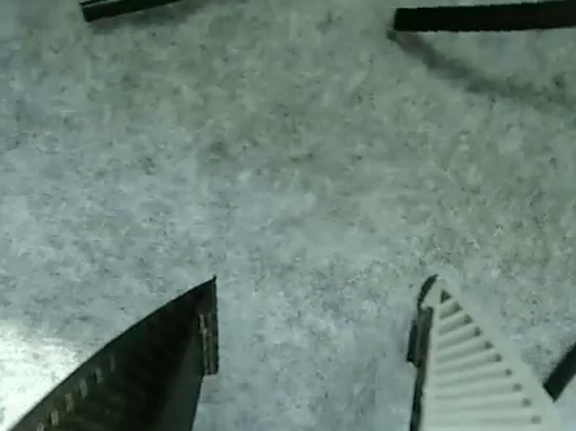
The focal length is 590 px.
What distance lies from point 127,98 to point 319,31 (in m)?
0.049

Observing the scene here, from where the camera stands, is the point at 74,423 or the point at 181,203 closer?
the point at 74,423

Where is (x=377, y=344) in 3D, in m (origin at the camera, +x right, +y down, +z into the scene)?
(0.024, 0.035, 0.162)

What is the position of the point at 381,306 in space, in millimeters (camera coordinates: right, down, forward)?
(25, 24, 160)

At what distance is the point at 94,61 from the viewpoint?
13.6 cm

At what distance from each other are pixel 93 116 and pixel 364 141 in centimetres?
6.7

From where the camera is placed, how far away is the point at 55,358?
0.147 m

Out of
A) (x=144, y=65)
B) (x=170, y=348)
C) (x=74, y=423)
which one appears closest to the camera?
(x=74, y=423)

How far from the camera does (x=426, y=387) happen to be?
96 mm

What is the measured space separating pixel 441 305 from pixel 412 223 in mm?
43

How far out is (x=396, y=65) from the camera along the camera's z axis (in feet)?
0.486

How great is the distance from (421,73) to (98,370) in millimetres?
104

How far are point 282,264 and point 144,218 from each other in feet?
0.123

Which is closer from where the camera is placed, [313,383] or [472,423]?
[472,423]

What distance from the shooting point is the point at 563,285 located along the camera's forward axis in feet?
0.549

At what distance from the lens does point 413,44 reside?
148 mm

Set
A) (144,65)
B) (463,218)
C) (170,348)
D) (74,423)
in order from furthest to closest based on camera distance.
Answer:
(463,218), (144,65), (170,348), (74,423)

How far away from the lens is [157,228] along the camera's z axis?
14.6 centimetres

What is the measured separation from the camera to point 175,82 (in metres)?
0.140

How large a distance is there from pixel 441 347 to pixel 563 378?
0.278ft

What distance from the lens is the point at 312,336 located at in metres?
0.158

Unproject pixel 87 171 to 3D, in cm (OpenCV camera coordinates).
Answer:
(-4.9, -1.1, 14.0)

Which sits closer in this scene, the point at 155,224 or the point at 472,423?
the point at 472,423
